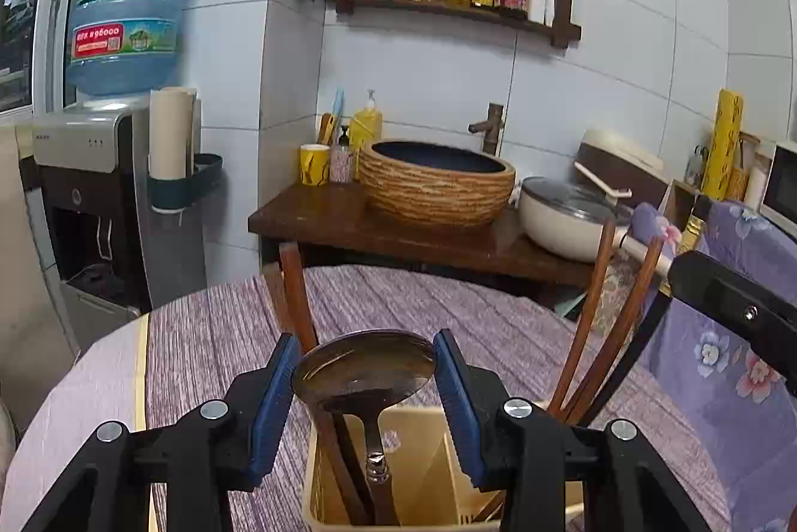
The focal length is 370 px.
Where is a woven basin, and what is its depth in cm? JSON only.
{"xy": [419, 181], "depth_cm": 71.7}
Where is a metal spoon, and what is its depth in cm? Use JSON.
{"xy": [356, 374], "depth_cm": 10.9}
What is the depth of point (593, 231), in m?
0.64
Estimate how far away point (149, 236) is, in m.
0.66
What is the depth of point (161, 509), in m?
0.21
